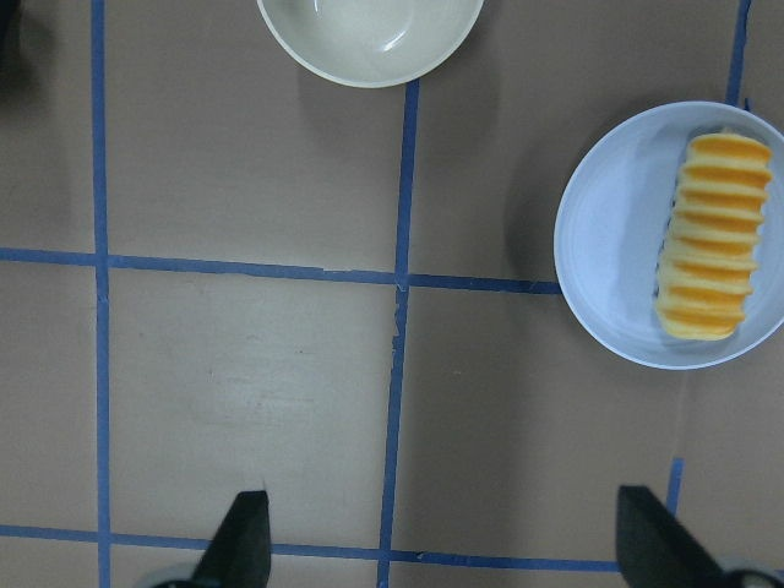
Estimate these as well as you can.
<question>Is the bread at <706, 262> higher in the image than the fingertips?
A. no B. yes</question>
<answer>B</answer>
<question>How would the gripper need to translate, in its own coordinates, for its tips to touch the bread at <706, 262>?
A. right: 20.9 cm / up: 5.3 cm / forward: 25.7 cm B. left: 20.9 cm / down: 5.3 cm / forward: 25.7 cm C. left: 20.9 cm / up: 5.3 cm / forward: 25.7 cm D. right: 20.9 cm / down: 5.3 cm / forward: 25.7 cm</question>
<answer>A</answer>
